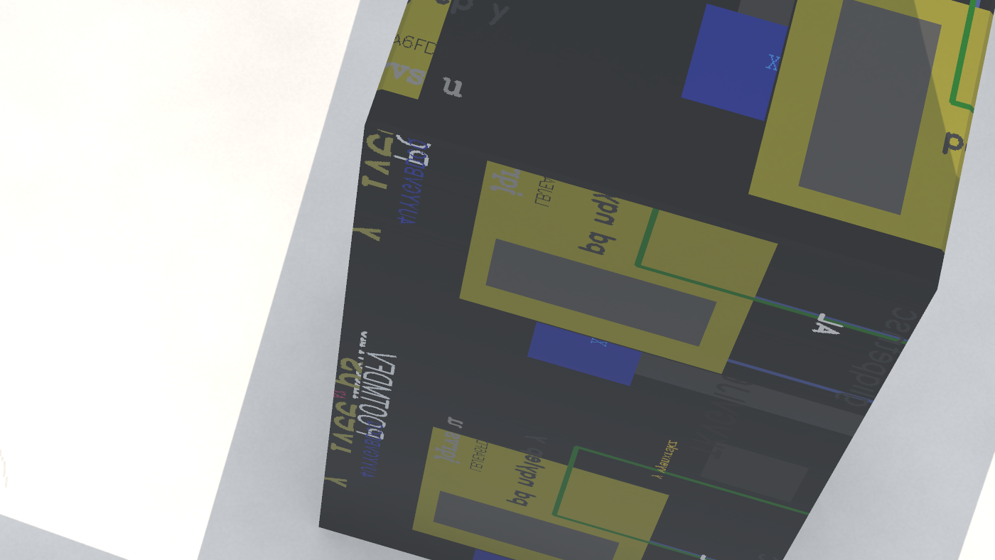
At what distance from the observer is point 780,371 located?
1.360 feet

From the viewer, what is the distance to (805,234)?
380mm

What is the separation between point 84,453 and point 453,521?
0.084 m

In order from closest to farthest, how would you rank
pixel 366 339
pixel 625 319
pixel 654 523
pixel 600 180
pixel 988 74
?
pixel 600 180, pixel 625 319, pixel 366 339, pixel 654 523, pixel 988 74

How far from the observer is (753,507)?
1.517 ft

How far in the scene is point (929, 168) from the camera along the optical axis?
1.274ft

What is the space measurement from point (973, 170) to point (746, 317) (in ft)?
0.663

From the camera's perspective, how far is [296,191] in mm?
565

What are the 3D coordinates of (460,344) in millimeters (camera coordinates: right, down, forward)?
(-7, 11, 437)

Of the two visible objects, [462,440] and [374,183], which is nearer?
[374,183]

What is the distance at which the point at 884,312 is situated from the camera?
38.9 cm

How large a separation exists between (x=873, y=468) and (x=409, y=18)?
203 mm

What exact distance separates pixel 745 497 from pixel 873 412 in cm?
10.3

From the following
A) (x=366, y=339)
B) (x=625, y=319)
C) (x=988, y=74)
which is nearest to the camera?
(x=625, y=319)

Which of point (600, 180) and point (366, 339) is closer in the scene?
point (600, 180)

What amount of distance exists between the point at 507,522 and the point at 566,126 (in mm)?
135

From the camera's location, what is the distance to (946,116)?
0.393m

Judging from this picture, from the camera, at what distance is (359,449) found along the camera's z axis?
0.487 m

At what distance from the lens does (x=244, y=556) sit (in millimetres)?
523

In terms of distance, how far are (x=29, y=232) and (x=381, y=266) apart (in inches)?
6.24

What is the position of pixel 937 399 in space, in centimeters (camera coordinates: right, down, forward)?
(9.9, 2.7, 55.8)

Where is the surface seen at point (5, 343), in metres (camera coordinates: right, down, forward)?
(-0.107, 0.014, 0.540)
